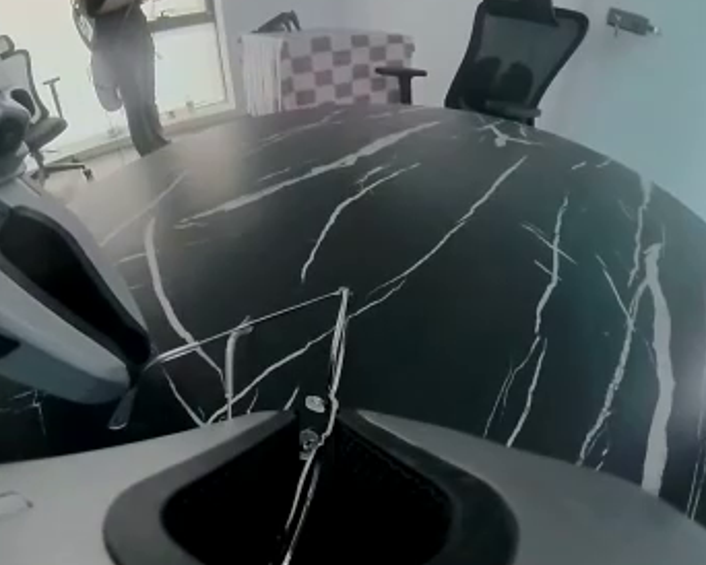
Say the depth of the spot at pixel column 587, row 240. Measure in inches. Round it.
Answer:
9 in, roughly.
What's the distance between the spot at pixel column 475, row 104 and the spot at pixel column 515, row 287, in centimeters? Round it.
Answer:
136 cm
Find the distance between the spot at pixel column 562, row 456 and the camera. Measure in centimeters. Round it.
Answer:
The spot at pixel column 562, row 456 sits about 13 cm away.
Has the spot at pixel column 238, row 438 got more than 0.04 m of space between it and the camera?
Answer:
yes
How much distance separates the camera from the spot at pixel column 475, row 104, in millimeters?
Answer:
The spot at pixel column 475, row 104 sits about 1216 mm away.
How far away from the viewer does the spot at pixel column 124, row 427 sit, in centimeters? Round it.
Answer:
13 cm.
